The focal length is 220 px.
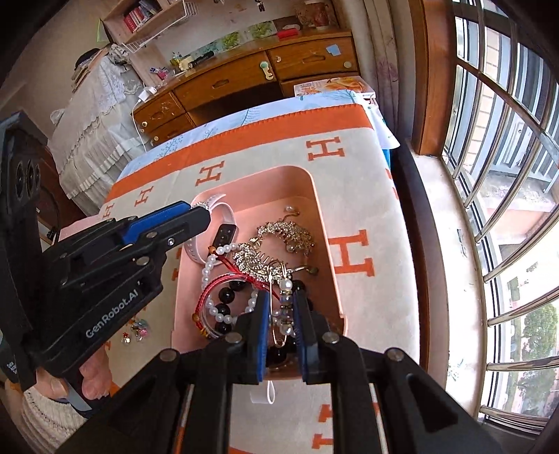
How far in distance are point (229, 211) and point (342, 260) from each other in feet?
0.406

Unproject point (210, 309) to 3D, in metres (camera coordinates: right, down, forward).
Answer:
(-0.059, 0.059, 0.168)

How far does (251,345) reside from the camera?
74mm

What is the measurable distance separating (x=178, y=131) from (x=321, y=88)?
82.8 centimetres

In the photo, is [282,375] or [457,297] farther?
[457,297]

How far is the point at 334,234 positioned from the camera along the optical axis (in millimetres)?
192

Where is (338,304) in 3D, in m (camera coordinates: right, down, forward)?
(0.034, 0.037, 0.118)

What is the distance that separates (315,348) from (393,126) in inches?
39.79

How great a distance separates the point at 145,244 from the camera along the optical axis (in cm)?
9.7

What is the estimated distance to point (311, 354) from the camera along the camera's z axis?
70 mm

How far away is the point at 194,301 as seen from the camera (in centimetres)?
17.2

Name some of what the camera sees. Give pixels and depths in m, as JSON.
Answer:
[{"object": "white watch", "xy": [223, 238], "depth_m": 0.215}]

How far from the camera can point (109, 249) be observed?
0.117 meters

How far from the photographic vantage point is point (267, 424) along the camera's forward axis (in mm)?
128

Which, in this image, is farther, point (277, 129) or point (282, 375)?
point (277, 129)

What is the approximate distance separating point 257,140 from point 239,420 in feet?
1.170

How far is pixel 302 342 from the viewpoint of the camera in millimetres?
77

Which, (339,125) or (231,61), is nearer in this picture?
(339,125)
